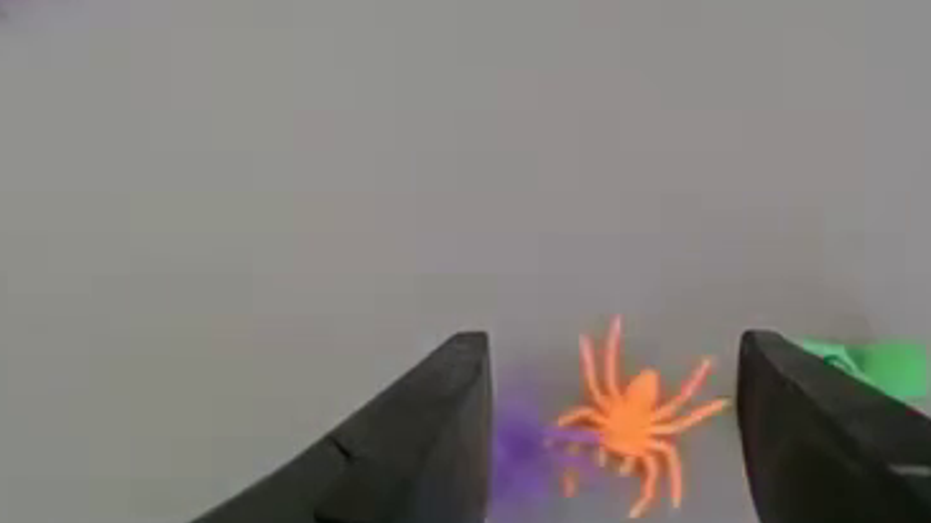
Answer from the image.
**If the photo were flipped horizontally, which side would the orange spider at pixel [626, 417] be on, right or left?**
left

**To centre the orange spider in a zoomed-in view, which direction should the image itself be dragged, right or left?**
left

